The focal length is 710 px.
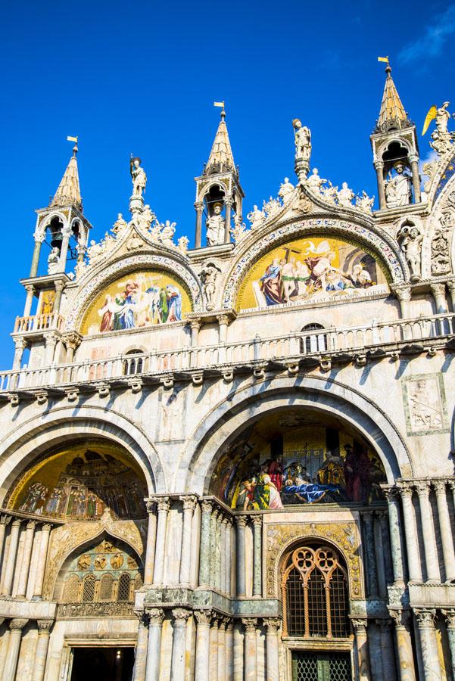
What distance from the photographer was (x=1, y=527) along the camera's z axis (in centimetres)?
1917

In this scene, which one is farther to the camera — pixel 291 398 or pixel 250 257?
pixel 250 257

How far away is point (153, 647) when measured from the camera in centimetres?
1583

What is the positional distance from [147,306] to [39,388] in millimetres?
4876

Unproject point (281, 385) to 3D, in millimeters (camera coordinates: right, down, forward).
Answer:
(1322, 1108, 17359)

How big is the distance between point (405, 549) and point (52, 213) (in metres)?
17.0

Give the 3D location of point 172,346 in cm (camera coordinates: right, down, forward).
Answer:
(-167, 17, 2169)

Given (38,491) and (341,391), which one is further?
(38,491)

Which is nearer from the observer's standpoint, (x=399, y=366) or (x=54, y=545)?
(x=399, y=366)

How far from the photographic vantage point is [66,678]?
62.4ft

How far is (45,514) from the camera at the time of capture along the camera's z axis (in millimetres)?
20297

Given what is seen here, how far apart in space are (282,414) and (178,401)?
268cm

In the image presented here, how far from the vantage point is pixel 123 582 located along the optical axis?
64.3 feet

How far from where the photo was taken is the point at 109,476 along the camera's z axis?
20.5m

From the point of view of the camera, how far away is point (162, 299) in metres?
22.7

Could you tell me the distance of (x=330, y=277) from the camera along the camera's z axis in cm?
2080

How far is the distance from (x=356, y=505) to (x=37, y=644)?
372 inches

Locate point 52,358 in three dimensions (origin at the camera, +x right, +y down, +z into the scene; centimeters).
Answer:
(-554, 56, 2238)

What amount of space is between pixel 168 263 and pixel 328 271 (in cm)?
535

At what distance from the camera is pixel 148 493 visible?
17.9 metres

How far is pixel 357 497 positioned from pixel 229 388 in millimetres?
4269
